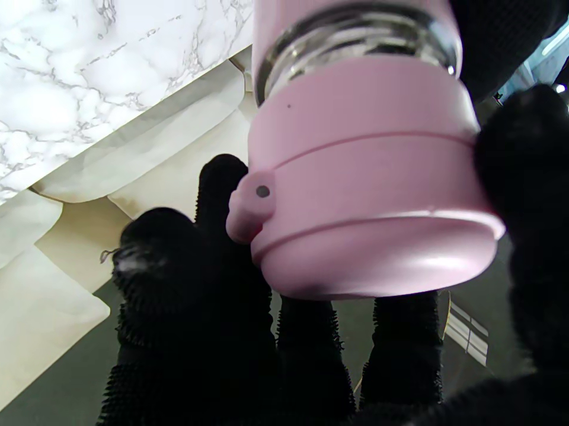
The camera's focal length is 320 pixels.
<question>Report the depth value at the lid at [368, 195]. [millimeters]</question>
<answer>Roughly 67 millimeters</answer>
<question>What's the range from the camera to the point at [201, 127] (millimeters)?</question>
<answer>Roughly 660 millimeters</answer>
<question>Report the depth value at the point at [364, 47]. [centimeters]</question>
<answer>Roughly 8.2 centimeters</answer>
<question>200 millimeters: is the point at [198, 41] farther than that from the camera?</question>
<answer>Yes</answer>
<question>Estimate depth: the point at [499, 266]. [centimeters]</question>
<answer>Roughly 84.3 centimeters</answer>
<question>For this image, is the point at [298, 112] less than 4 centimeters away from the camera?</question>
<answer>No</answer>
